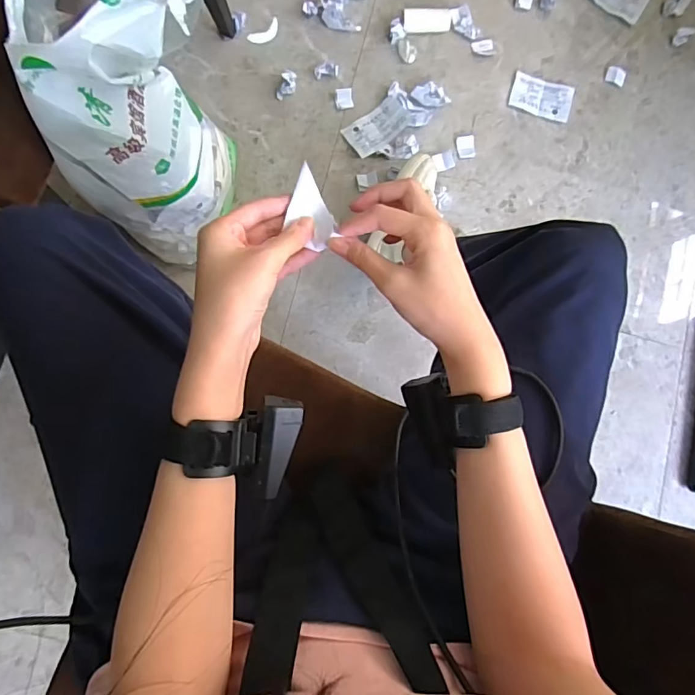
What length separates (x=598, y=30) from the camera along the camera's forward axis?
1.050 meters

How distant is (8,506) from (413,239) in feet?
2.817

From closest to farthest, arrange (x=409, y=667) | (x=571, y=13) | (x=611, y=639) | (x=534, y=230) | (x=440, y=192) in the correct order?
1. (x=409, y=667)
2. (x=611, y=639)
3. (x=534, y=230)
4. (x=440, y=192)
5. (x=571, y=13)

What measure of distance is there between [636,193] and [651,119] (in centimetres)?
17.2

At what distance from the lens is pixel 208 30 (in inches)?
38.40

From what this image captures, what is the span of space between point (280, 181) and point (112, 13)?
55.8cm

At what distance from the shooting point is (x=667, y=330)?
101.1 centimetres

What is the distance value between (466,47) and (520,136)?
0.220m

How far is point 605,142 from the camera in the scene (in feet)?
3.385

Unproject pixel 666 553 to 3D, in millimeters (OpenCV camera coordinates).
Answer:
(232, 151, 361)

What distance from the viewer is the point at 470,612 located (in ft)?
1.069

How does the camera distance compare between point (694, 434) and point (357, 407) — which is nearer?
point (357, 407)

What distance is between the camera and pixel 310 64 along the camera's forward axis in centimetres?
98.8

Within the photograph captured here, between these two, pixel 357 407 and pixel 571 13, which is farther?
pixel 571 13

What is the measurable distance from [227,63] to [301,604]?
3.339 ft

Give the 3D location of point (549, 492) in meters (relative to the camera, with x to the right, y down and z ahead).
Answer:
(0.162, 0.116, 0.393)

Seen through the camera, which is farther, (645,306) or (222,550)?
(645,306)

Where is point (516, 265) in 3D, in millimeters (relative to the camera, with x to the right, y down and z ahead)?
(175, -85, 510)

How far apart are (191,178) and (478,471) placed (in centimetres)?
57.9

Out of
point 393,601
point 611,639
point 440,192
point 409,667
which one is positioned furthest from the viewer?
point 440,192

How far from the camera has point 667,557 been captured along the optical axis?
0.359 metres

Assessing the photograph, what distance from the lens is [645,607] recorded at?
36.4 centimetres

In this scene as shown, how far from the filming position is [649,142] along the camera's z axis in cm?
105.0
